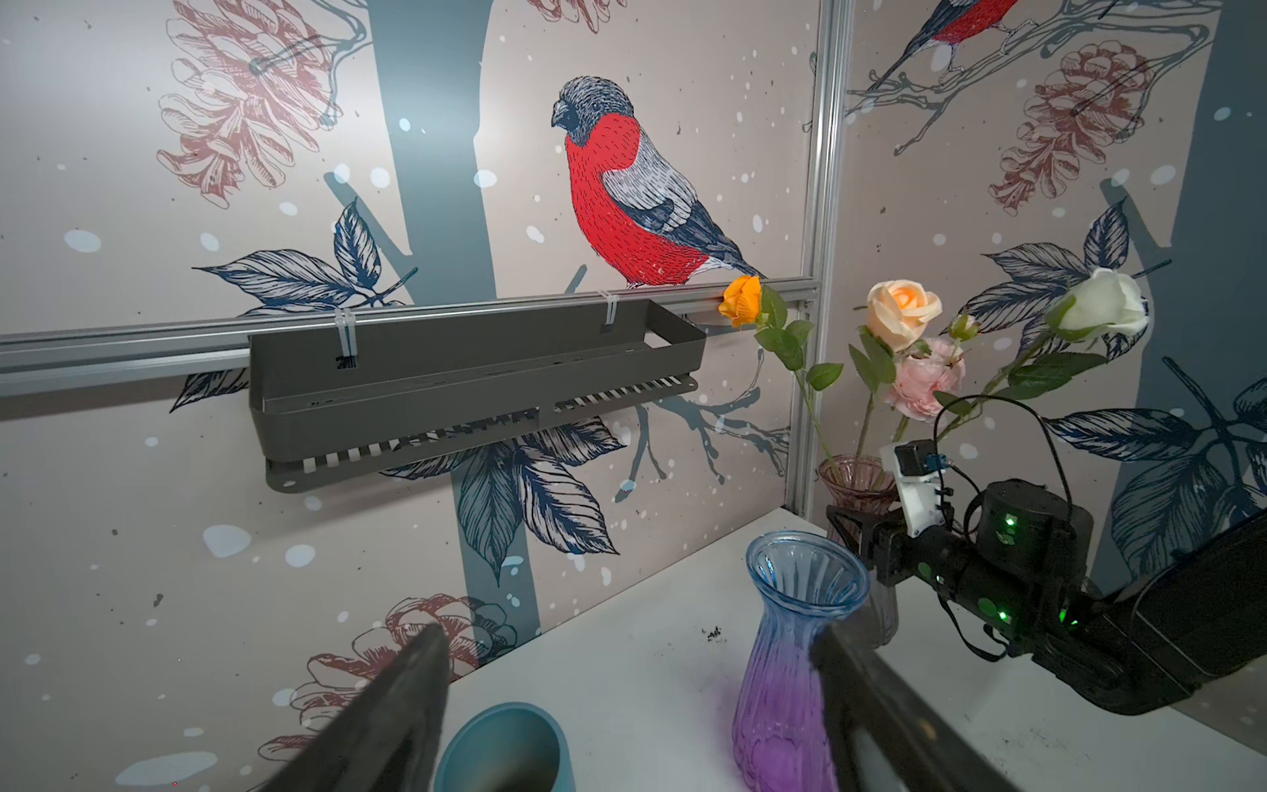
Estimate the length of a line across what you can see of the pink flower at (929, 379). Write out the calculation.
True size ≈ 6.0 cm
Opposite edges: (902, 361), (947, 391)
Size in pixels = √((947 - 902)² + (391 - 361)²) = 54 px
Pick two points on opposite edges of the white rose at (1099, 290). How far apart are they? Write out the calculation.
True size ≈ 5.4 cm
Opposite edges: (1098, 330), (1101, 268)
Size in pixels = √((1101 - 1098)² + (330 - 268)²) = 62 px
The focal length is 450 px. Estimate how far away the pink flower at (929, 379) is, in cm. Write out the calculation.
Depth = focal length × true size / size in pixels = 450 × 6.0 / 54 = 50.0 cm
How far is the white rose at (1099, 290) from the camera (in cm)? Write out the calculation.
Depth = focal length × true size / size in pixels = 450 × 5.4 / 62 = 39.2 cm
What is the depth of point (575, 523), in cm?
64.4
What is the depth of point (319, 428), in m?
0.297
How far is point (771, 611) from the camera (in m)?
0.381
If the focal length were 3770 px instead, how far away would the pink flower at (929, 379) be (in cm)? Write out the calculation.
Depth = focal length × true size / size in pixels = 3770 × 6.0 / 54 = 418.9 cm
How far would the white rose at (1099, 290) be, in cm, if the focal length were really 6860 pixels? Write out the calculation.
Depth = focal length × true size / size in pixels = 6860 × 5.4 / 62 = 597.5 cm
